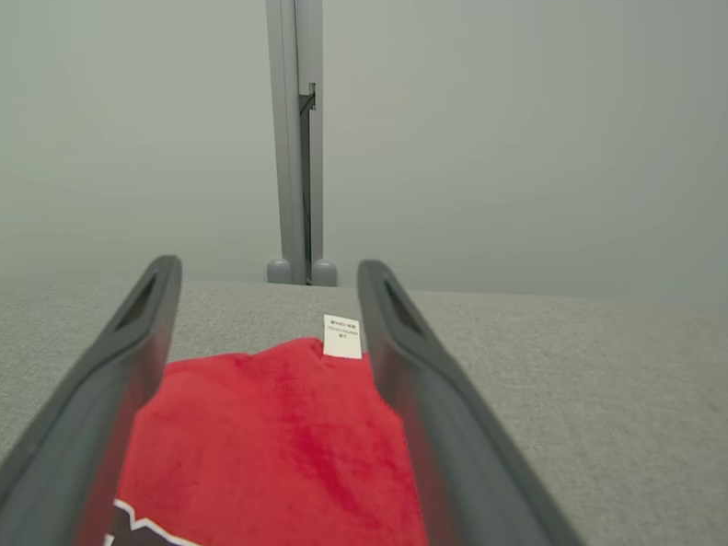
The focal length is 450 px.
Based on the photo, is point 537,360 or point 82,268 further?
point 82,268

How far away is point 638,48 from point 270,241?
19.98 inches

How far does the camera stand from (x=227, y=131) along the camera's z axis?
1.931 feet

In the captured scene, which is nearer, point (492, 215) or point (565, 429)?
point (565, 429)

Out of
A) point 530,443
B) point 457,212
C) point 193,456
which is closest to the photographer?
point 193,456

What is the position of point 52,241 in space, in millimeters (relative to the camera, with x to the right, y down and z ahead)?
(-526, -51, 676)

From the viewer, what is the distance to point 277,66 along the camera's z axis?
0.551m

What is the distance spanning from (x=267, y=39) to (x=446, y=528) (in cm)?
58.7

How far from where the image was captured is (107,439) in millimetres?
61

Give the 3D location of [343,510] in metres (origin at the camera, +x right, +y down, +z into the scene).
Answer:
(-0.010, 0.103, 0.202)

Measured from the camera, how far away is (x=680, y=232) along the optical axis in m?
0.653

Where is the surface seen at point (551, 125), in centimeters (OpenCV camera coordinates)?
(22.4, -18.0, 58.7)

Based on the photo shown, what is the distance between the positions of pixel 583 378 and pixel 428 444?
0.269 m

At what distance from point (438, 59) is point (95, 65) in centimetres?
45.3

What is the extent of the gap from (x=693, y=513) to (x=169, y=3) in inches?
25.67

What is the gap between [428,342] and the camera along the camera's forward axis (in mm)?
86

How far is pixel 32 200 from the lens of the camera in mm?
639

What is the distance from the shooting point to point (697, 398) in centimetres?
30.0

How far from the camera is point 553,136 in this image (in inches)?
23.36

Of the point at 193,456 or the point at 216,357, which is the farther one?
the point at 216,357

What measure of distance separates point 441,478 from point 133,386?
0.051 metres

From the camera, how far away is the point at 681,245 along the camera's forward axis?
26.06 inches

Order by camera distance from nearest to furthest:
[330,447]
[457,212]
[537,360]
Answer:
[330,447], [537,360], [457,212]
